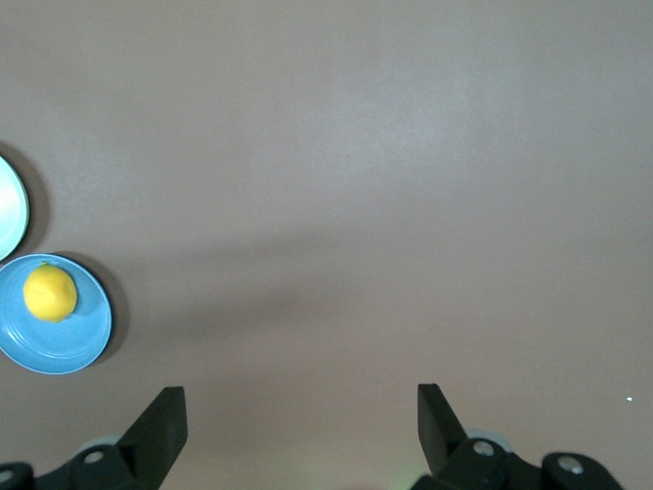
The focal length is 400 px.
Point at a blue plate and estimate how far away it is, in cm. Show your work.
Pixel: (48, 347)
Endpoints: (56, 255), (56, 374)
Apparent size = 374 - 255 = 119 px
Real size: about 19.9 cm
Depth = focal length * real size / apparent size = 400 * 19.9 / 119 = 66.9 cm
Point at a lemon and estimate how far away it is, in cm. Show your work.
Pixel: (48, 290)
Endpoints: (38, 317), (62, 270)
Apparent size = sqrt((62 - 38)^2 + (317 - 270)^2) = 53 px
Real size: about 7.7 cm
Depth = focal length * real size / apparent size = 400 * 7.7 / 53 = 58.1 cm
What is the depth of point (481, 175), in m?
0.592
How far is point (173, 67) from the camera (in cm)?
57.6
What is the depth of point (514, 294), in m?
0.623
